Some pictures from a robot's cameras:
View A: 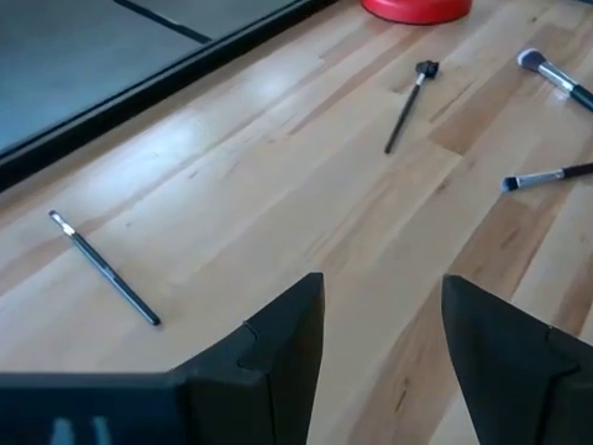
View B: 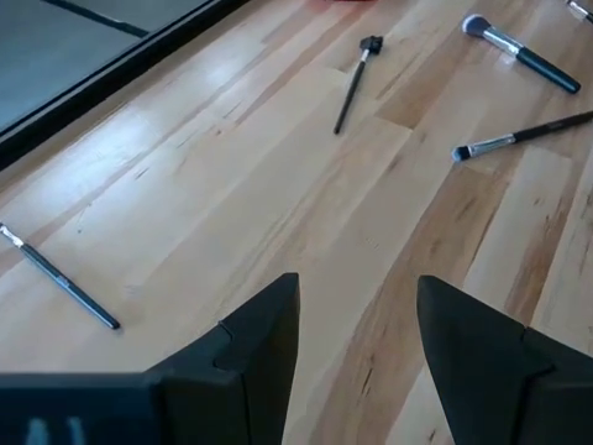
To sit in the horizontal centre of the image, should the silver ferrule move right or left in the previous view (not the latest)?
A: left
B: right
A
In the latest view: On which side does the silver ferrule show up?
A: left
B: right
B
